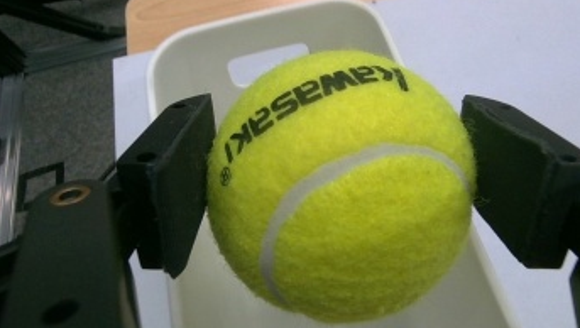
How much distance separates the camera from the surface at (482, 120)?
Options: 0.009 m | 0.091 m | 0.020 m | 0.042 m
0.091 m
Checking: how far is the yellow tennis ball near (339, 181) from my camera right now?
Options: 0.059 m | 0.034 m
0.059 m
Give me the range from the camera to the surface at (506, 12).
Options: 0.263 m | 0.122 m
0.263 m
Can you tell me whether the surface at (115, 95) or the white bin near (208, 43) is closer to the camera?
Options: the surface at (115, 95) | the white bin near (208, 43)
the white bin near (208, 43)
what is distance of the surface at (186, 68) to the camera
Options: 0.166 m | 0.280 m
0.166 m
